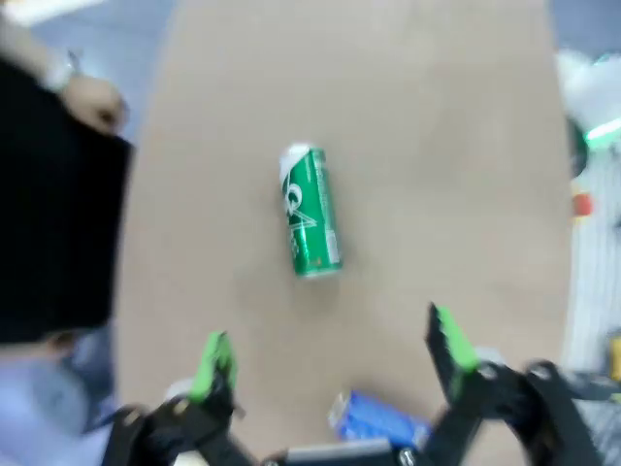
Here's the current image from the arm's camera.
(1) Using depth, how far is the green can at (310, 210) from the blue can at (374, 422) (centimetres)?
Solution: around 23.4 centimeters
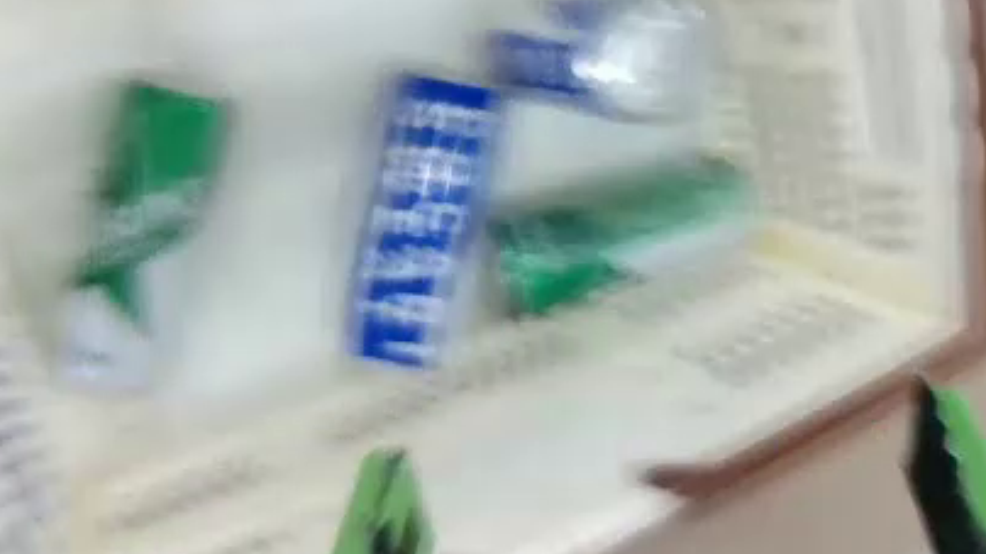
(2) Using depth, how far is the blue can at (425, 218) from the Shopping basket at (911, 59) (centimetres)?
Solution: around 21.6 centimeters
